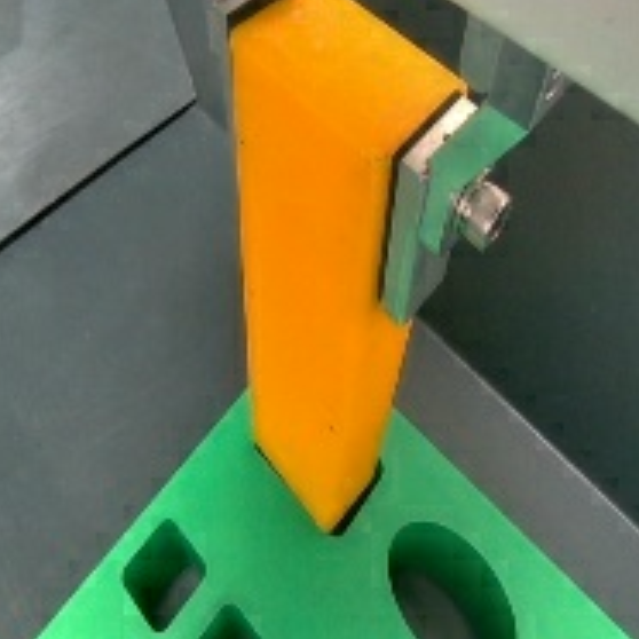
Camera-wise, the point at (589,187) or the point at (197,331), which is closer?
the point at (589,187)
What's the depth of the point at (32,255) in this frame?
0.361 m
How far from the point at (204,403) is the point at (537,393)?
0.190 m
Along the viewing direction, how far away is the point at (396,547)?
0.243 m
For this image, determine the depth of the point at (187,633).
0.210 m
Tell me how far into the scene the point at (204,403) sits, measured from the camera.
0.313 m
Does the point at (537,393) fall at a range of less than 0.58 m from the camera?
yes
